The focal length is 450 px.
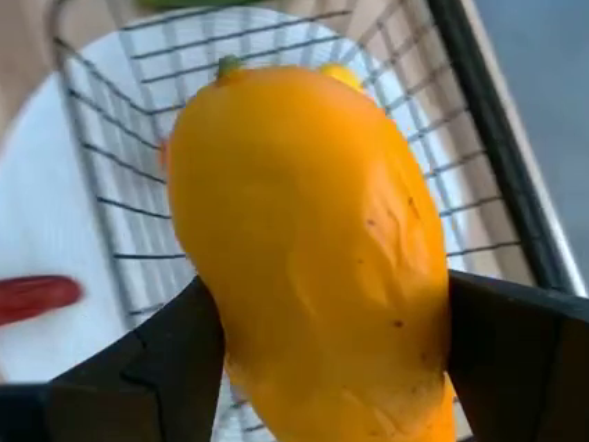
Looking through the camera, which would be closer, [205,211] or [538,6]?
[205,211]

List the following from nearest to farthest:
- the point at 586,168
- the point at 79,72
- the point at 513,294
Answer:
1. the point at 513,294
2. the point at 79,72
3. the point at 586,168

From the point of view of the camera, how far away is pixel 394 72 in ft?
1.30

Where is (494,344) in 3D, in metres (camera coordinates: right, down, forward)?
(0.034, 0.021, 0.077)

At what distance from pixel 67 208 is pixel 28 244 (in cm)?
3.8

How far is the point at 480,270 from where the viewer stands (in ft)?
1.24

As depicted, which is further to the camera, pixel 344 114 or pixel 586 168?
pixel 586 168

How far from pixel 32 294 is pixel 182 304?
271 millimetres

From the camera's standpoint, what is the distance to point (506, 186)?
387 mm

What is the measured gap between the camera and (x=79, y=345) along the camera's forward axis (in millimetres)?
318

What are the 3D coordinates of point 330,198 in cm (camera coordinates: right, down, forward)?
(0.6, -0.4, 8.1)

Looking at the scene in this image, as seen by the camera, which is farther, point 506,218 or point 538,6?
point 538,6

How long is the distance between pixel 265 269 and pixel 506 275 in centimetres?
35.0

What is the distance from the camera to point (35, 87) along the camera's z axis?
0.34 meters

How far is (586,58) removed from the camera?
4.902 feet

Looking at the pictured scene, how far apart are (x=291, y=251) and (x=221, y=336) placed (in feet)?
0.08

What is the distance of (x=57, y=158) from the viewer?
33.7 cm

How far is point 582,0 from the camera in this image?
152.9 cm

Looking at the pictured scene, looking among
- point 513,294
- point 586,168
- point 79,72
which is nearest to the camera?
point 513,294

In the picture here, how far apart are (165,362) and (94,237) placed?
30.0cm

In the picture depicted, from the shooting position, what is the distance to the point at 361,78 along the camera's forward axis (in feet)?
1.27

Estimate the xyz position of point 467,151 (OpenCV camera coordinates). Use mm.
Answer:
(150, -60, 393)
